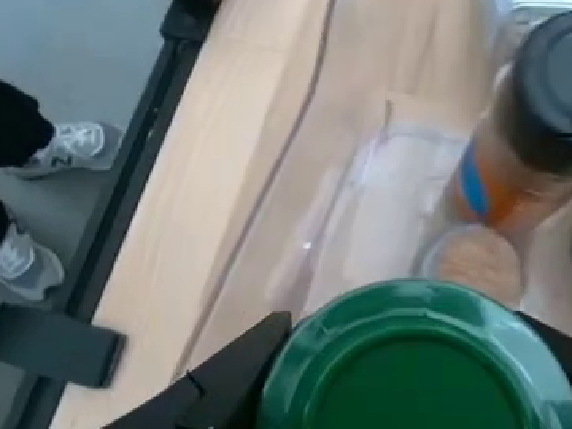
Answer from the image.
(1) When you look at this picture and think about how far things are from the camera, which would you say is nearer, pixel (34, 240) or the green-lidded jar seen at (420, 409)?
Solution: the green-lidded jar seen at (420, 409)
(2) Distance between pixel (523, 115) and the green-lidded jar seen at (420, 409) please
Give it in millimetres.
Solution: 102 mm
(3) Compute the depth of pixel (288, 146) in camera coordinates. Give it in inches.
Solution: 10.2 in
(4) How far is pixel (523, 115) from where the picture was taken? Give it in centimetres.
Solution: 13.8 cm
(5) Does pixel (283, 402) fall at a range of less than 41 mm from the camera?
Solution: nope
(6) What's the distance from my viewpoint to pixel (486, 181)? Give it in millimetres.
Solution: 175 mm
